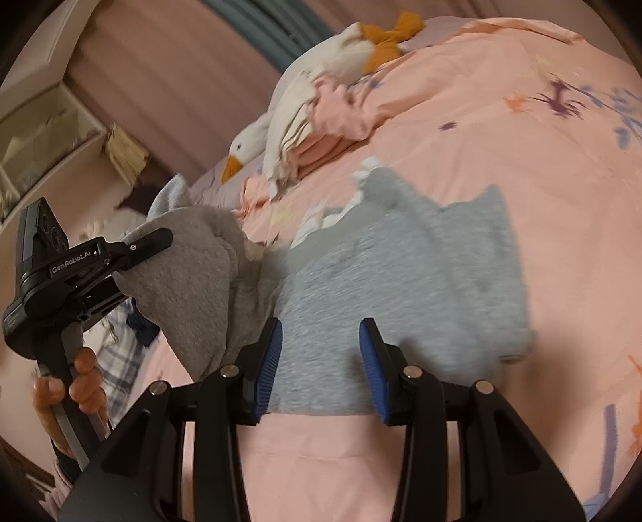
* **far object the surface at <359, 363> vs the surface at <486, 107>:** the surface at <486, 107>
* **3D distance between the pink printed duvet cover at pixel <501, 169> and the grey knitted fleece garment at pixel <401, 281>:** 15.5 cm
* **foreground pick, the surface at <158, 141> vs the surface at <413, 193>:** the surface at <413, 193>
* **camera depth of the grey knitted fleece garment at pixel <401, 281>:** 19.3 cm
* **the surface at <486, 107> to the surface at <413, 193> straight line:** 22.6 cm
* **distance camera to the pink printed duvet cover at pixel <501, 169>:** 18.2 cm
